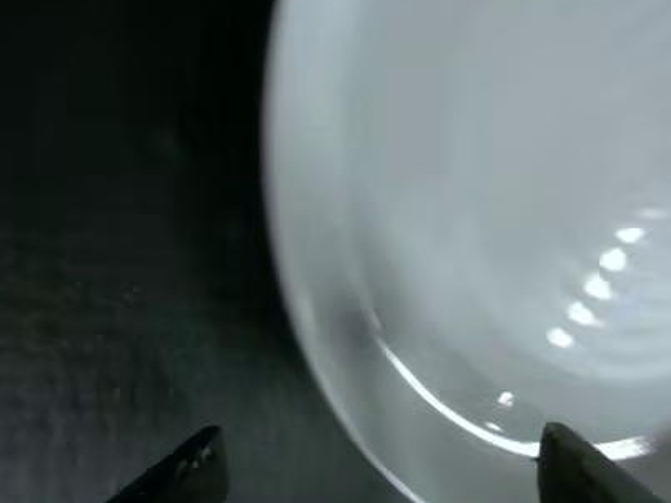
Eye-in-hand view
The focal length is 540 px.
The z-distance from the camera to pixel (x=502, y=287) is 11.1 cm.
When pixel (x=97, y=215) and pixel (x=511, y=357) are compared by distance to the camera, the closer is pixel (x=97, y=215).
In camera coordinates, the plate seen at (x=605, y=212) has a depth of 11.2 cm.
